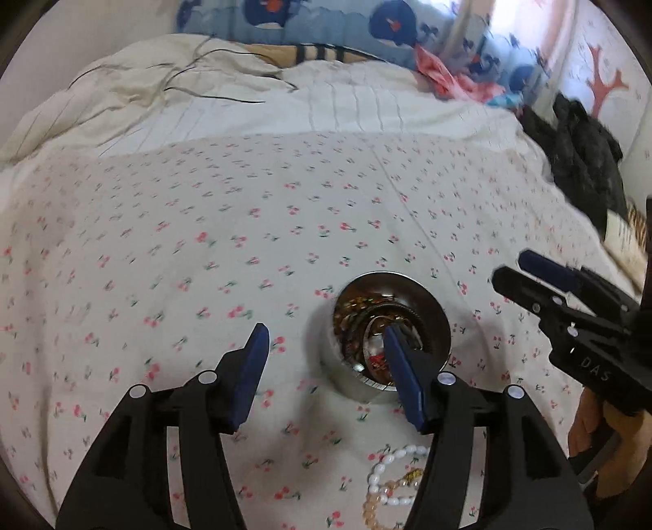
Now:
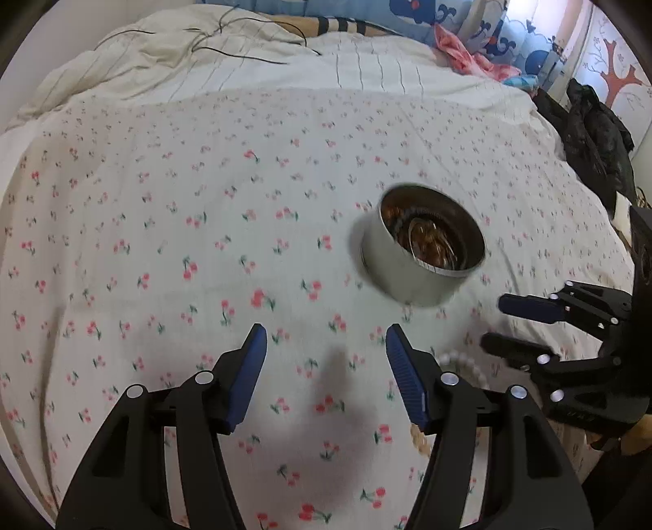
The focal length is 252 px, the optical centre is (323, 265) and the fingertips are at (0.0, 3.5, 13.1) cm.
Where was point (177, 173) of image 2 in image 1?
[142, 243]
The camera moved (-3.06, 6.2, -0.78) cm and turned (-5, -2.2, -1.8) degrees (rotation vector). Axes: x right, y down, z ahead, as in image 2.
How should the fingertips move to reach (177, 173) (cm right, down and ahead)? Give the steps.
Same point in image 1: (142, 243)
Lens distortion: too large to triangulate
Depth ~ 21.4 cm
Right of the camera ~ -14.9 cm
Down from the camera ~ -9.4 cm
Offset = (right, down, depth) - fingertips = (-14.9, -9.4, 21.4) - (0.0, 3.5, 13.1) = (-14.9, -12.9, 8.3) cm
If I closed now, would that point be between the fingertips? no
